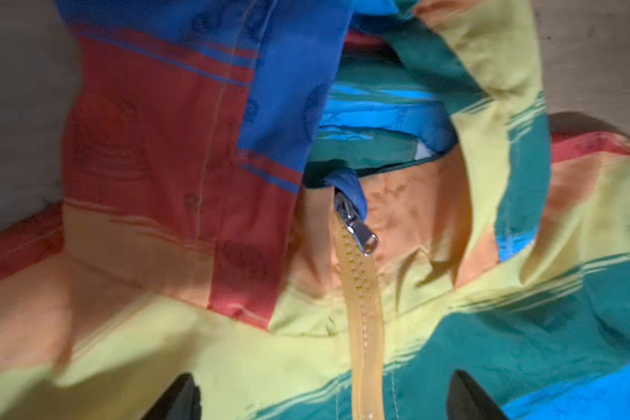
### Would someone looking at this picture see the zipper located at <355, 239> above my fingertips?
yes

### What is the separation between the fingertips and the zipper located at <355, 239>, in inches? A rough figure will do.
3

